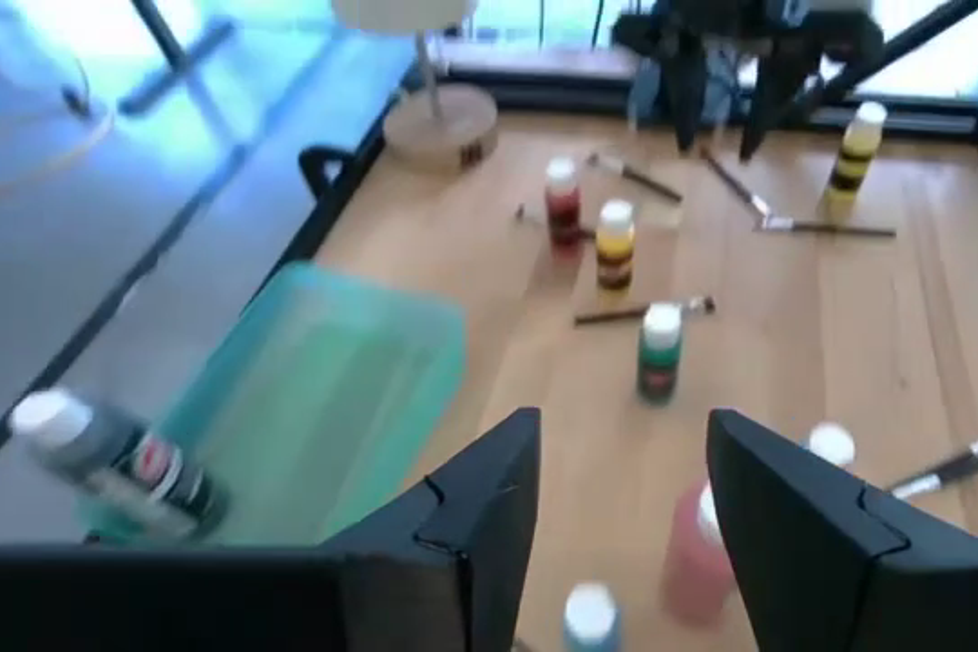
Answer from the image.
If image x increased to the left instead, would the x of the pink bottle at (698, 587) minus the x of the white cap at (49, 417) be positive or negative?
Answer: negative
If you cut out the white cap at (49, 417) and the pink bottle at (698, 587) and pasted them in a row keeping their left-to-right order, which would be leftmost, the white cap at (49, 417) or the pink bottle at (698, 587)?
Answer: the white cap
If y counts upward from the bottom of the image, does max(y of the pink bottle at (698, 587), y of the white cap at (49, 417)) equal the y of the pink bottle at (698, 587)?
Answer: no
